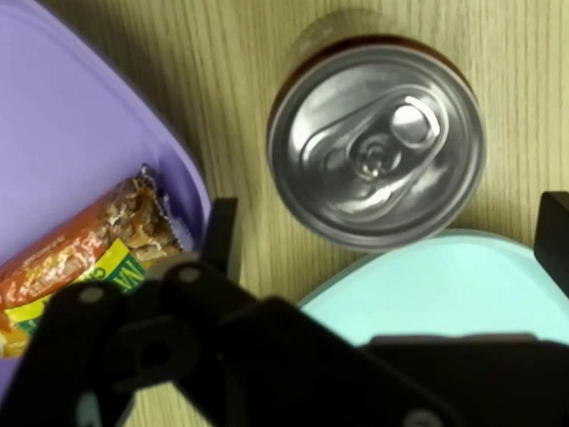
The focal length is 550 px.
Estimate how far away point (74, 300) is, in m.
0.10
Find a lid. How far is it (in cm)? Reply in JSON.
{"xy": [375, 154], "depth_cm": 14.0}
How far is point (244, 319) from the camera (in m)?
0.09
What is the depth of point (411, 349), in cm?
9.0
